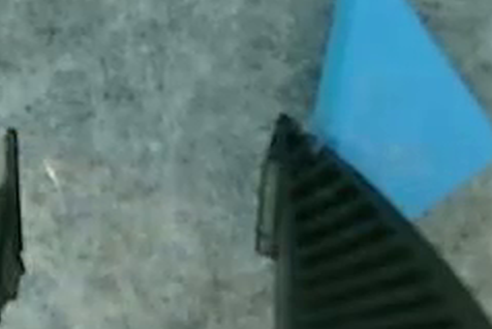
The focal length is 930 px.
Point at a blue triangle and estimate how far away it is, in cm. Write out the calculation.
Pixel: (400, 114)
Edge pixels: (312, 130), (436, 44)
Size in the image = √((436 - 312)² + (130 - 44)²) = 151 px
Actual size ≈ 1.9 cm
Depth = focal length · actual size / size in the image = 930 · 1.9 / 151 = 11.7 cm
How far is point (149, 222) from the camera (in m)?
0.13
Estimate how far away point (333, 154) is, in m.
0.12
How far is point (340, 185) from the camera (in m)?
0.11
